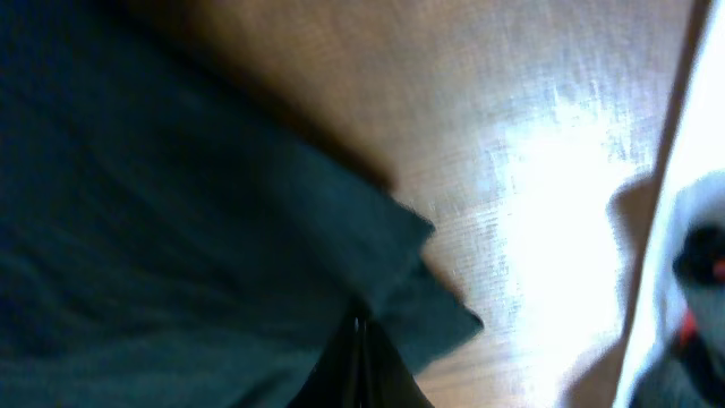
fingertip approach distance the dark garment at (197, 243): 0.7 inches.
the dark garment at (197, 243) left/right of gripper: Left.
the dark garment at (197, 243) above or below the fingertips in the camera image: Above.
